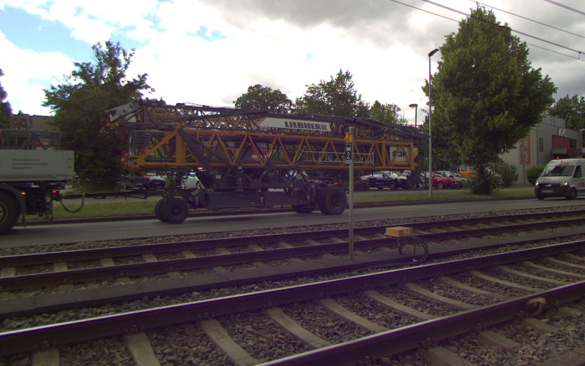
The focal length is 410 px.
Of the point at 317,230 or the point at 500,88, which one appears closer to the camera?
the point at 317,230

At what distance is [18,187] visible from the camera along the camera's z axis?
1069 cm

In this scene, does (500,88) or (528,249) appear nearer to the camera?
(528,249)

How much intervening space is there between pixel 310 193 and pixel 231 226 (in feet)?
19.7

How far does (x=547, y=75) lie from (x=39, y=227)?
27472 mm

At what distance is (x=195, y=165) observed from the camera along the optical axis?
14262 mm

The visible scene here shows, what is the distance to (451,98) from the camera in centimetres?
2483

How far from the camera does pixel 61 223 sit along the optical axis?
12.1 metres

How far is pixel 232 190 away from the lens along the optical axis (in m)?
13.2

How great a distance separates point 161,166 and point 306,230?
5.92m

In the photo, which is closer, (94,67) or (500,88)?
(94,67)

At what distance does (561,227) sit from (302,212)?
794cm

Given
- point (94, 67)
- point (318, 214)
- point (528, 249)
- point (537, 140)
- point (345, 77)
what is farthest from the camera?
point (537, 140)

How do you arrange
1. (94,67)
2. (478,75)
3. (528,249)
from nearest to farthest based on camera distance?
1. (528,249)
2. (94,67)
3. (478,75)

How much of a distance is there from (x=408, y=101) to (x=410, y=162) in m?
12.8

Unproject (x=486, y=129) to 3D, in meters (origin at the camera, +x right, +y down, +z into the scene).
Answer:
(12.32, -3.29, 26.06)

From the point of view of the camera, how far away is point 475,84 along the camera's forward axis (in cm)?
2570

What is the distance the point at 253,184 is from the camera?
1378 cm

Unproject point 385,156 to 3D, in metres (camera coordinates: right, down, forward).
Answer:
(4.02, -1.09, 17.85)

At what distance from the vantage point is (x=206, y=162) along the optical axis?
13526mm

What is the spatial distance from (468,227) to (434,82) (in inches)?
835

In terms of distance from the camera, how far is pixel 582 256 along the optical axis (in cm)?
697

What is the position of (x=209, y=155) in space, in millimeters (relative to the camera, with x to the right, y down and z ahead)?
(-2685, -847, 13323)
